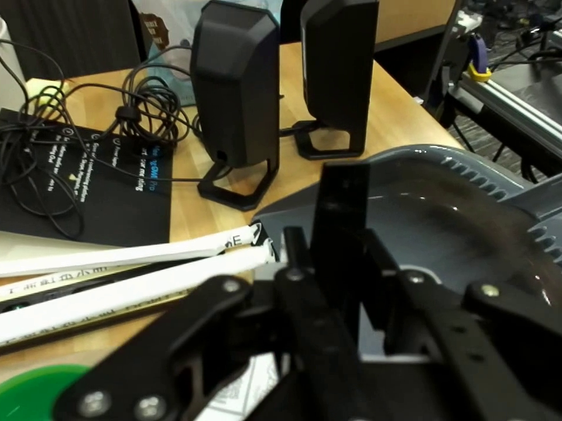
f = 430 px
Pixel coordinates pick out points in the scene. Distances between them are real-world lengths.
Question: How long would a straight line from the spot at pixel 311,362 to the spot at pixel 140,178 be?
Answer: 0.37 metres

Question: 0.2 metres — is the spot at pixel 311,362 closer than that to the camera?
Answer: yes

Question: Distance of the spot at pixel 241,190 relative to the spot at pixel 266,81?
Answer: 0.13 metres

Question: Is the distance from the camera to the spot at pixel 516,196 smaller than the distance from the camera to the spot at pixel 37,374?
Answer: no

